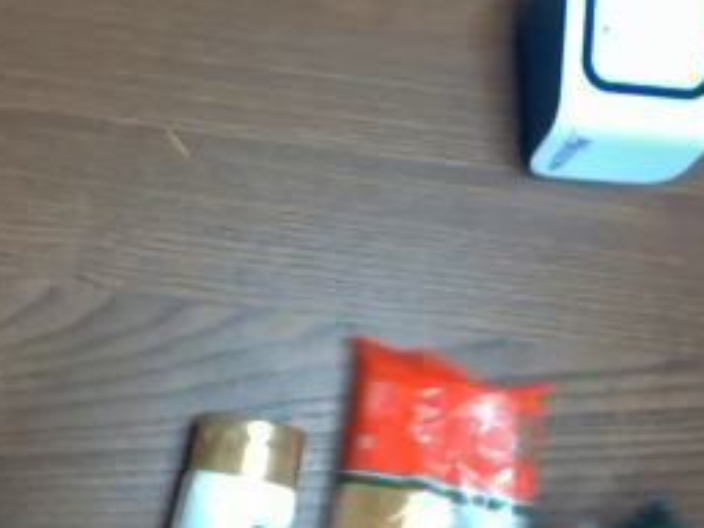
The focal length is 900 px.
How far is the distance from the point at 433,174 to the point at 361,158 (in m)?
0.040

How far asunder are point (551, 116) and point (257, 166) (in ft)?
0.503

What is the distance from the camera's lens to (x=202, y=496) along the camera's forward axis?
1.267 feet

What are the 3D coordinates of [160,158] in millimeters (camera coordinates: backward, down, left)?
(-456, -55, 100)

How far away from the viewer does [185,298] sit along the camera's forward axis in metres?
0.439

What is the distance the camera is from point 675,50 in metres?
0.454

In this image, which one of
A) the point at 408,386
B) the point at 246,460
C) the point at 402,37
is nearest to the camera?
the point at 246,460

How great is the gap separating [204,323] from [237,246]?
0.142ft

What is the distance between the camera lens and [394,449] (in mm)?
407

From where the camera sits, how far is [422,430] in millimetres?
411

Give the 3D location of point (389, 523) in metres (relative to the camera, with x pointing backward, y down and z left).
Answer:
(-0.398, 0.113, -0.015)

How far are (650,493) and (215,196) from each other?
0.267 metres

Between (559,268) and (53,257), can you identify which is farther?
(559,268)

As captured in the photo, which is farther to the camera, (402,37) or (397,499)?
(402,37)

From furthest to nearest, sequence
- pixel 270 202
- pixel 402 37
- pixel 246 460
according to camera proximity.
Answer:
1. pixel 402 37
2. pixel 270 202
3. pixel 246 460

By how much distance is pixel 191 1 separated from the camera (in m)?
0.484

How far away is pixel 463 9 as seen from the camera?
1.712 ft

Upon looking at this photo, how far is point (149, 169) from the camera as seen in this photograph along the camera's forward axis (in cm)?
45.3

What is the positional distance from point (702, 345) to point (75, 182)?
1.124ft

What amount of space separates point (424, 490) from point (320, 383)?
7.5 centimetres

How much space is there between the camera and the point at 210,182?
1.502ft

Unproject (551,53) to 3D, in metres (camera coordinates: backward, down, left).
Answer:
(-0.467, -0.110, -0.103)
